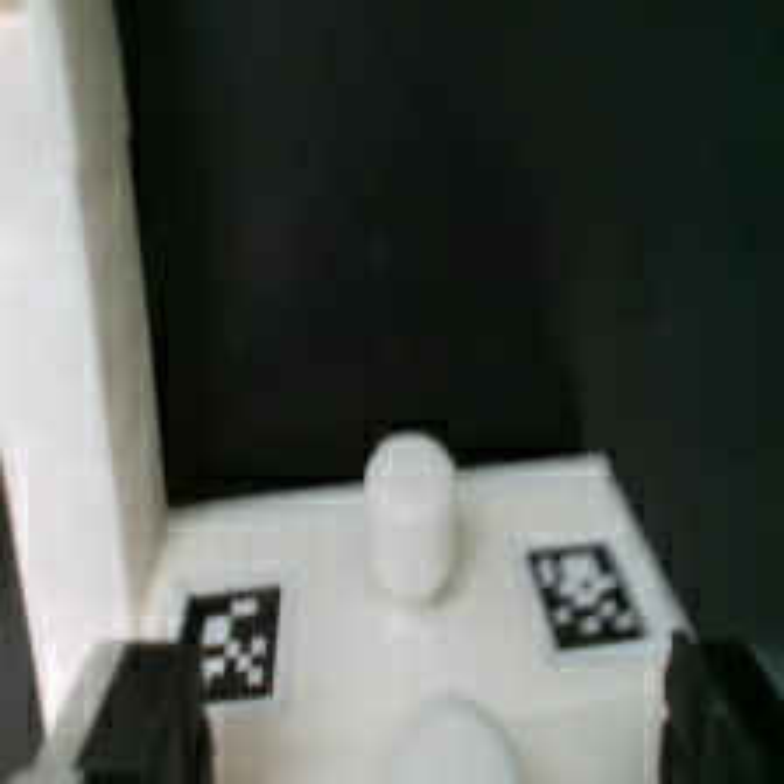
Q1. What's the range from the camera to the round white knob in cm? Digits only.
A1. 12.1

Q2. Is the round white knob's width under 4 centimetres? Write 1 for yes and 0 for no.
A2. 1

